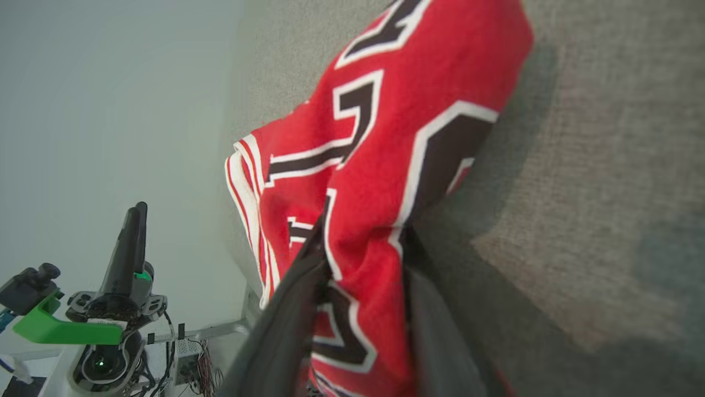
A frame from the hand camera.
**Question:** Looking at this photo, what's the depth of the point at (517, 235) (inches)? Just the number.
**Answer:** 3.8

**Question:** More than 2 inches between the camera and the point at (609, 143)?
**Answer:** Yes

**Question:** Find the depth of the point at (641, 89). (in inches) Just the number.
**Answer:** 2.8

